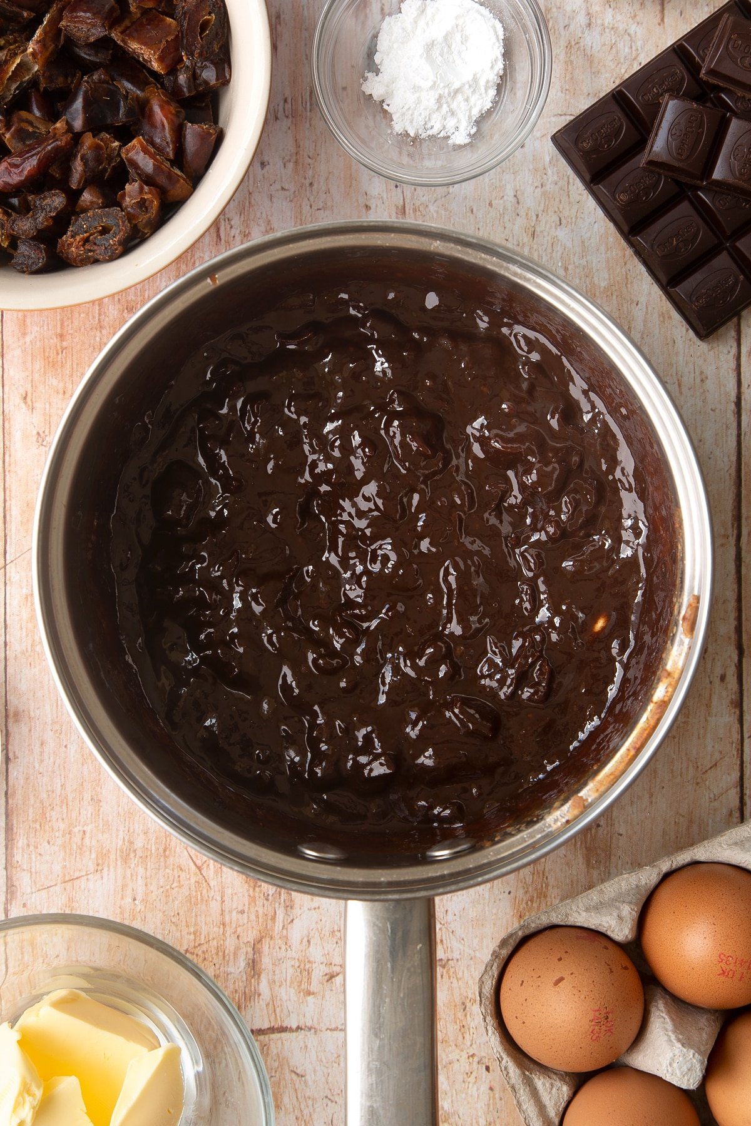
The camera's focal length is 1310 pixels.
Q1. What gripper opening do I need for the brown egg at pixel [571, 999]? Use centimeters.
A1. 4.5 centimeters.

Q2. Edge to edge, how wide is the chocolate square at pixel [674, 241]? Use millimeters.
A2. 19 millimeters.

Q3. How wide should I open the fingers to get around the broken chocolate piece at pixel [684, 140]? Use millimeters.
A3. 25 millimeters.

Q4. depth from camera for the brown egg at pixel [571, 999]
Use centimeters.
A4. 39.3 centimeters.

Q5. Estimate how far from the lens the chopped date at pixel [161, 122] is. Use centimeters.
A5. 39.8 centimeters.

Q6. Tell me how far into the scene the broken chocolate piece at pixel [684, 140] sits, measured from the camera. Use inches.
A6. 16.5 inches.

